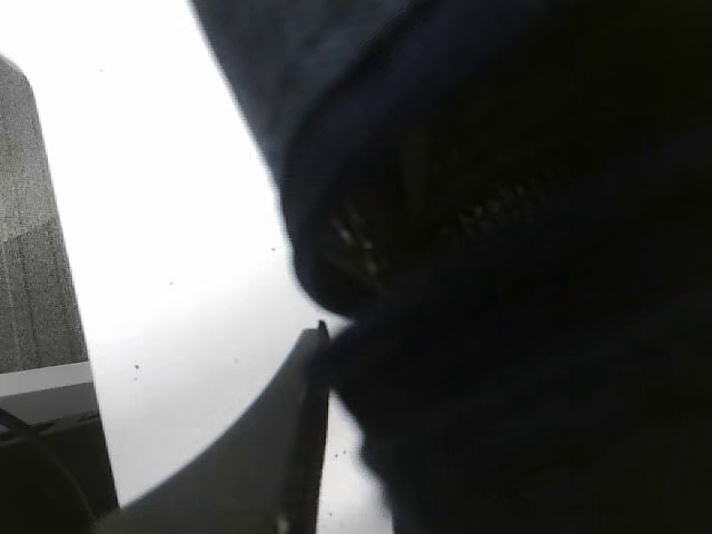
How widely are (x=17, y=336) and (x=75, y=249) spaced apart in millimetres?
1050

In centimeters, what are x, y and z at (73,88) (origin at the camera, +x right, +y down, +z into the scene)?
(-12.0, -6.7, 23.3)

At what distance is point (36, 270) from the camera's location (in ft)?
3.66

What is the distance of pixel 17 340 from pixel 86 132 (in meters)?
1.04

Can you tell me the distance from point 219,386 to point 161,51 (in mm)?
144

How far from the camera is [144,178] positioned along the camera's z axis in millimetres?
209

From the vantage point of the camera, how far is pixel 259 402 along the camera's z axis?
8.6 cm

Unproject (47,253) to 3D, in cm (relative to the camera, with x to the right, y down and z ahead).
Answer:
(-63.5, 1.3, 112.3)

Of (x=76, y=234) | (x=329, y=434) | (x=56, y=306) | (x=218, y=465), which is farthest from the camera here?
(x=56, y=306)

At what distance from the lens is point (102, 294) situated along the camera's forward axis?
194 mm

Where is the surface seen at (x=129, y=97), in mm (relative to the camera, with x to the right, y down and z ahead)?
(-94, -61, 225)

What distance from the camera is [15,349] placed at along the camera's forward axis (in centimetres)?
106.5

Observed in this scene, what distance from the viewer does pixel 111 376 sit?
181 mm

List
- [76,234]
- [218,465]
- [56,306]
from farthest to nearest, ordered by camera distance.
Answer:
[56,306] → [76,234] → [218,465]

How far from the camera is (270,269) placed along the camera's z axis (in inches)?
7.29

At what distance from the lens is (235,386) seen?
172mm

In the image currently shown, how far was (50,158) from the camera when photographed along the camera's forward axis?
0.728 ft

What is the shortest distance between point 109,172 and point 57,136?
3.4cm

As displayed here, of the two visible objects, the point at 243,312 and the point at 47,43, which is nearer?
the point at 243,312

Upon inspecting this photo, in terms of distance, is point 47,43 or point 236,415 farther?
point 47,43

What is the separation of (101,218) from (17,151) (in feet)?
4.08

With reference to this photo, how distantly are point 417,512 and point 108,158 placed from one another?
0.19m
